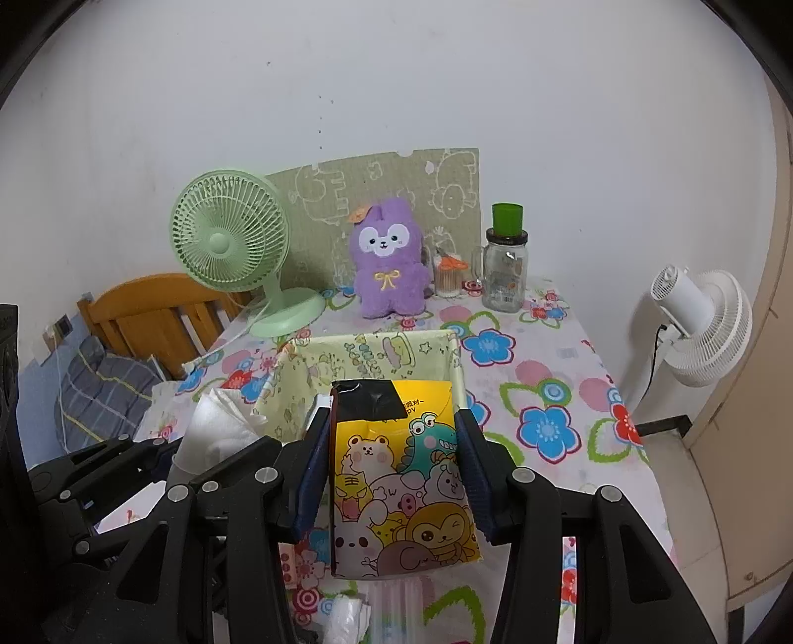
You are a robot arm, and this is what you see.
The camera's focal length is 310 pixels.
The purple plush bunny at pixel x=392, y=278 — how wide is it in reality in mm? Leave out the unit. 121
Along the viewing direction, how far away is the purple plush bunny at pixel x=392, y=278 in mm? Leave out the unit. 518
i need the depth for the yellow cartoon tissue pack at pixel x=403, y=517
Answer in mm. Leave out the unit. 86
